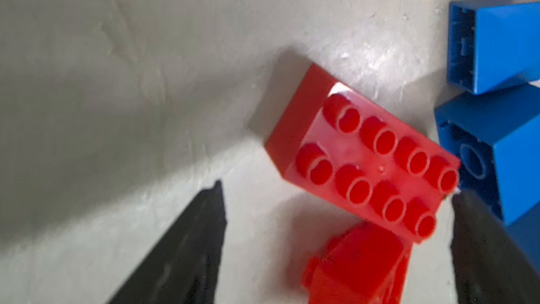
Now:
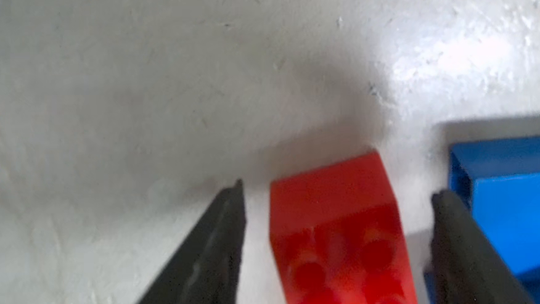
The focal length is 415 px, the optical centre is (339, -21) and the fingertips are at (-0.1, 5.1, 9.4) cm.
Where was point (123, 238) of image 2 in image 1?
[220, 86]
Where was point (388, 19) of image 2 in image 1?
out of view
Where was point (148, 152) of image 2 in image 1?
[246, 4]
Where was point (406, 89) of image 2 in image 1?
out of view
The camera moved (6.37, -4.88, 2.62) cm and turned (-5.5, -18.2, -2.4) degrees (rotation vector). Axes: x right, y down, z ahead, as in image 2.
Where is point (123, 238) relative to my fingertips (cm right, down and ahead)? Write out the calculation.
Same point in image 1: (220, 86)
Lens distortion: small
Without the rotation = (220, 86) rotated by (5.5, 18.2, 2.4) degrees = (353, 39)
Parallax in x = 353 - 123 = 230 px
Pixels from centre = 353 - 339 = 14 px
Depth = (focal length * move right - pixels from centre * move ahead) / parallax = (415 * 6.37 - 14 * 2.62) / 230 = (2643.55 - 36.68) / 230 = 2606.87 / 230 = 11.3 cm
Right of the camera: about -5.9 cm
Down from the camera: about 6.6 cm
Offset = (right, down, depth) - fingertips = (-5.9, 6.6, 11.3) - (-0.1, 5.1, 9.4) = (-5.8, 1.5, 1.9) cm
Would closing now pinch that exact spot? no
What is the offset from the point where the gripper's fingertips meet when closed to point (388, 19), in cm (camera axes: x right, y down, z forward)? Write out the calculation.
Same point in image 1: out of view, so can't triangulate
Estimated depth: about 11.2 cm
Right of the camera = (x - centre x) * depth / focal length = (388 - 339) * 11.2 / 415 = 1.3 cm
Down from the camera = (y - centre y) * depth / focal length = (19 - (-21)) * 11.2 / 415 = 1.1 cm
Offset = (right, down, depth) - fingertips = (1.3, 1.1, 11.2) - (-0.1, 5.1, 9.4) = (1.4, -4.0, 1.8) cm
Would closing now pinch that exact spot? no
